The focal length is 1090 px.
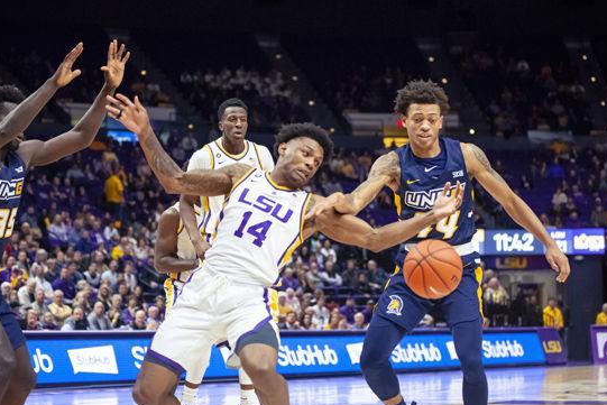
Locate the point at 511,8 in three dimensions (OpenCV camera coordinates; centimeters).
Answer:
(776, -725, 4096)

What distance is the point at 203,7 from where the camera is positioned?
38.6 m

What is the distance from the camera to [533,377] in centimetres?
1951

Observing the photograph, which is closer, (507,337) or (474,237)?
(474,237)

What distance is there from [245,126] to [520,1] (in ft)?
108

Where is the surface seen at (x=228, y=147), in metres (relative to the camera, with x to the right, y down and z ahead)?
(-0.66, -0.48, 9.56)

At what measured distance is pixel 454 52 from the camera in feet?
135

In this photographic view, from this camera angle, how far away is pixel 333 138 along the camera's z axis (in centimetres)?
3609

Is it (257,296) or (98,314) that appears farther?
(98,314)

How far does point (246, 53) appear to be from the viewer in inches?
1574

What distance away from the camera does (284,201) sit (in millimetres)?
6812

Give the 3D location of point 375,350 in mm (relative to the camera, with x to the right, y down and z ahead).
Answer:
(501, 1033, 7614)

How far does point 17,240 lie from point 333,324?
6.53 meters

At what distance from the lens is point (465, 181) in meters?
7.76

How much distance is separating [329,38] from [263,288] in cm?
3493

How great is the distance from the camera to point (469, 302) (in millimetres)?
7551

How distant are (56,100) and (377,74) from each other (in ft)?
42.7

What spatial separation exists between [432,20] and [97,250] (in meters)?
22.7

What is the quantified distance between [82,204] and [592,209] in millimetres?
15244

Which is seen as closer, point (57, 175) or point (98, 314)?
point (98, 314)

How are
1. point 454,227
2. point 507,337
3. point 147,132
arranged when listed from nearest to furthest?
point 147,132, point 454,227, point 507,337

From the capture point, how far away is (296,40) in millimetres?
40751

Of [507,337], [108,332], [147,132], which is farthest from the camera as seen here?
[507,337]
